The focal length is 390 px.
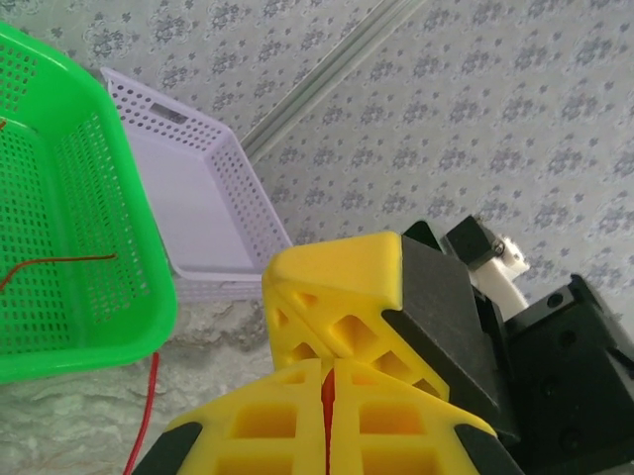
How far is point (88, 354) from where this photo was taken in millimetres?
262

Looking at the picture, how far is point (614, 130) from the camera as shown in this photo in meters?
0.581

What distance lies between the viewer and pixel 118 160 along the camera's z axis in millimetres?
414

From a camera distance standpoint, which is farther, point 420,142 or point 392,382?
point 420,142

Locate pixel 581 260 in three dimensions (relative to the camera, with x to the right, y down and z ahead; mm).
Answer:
(399, 35, 593)

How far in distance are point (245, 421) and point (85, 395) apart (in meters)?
0.348

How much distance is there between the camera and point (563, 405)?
0.103m

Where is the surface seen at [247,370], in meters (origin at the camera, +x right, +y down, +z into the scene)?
(-0.097, 0.173, 0.506)

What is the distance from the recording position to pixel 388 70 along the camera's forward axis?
0.754 m

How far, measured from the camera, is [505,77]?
2.148 ft

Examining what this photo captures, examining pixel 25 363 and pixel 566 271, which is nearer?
pixel 25 363

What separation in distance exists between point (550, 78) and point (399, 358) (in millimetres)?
694

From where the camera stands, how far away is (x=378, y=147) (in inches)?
29.77

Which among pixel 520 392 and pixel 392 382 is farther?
pixel 520 392

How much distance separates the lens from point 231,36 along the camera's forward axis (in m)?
0.626

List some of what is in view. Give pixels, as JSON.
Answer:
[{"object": "thin red cable", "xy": [326, 401]}]

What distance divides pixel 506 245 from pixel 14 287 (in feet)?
1.290

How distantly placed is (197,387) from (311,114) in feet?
1.965
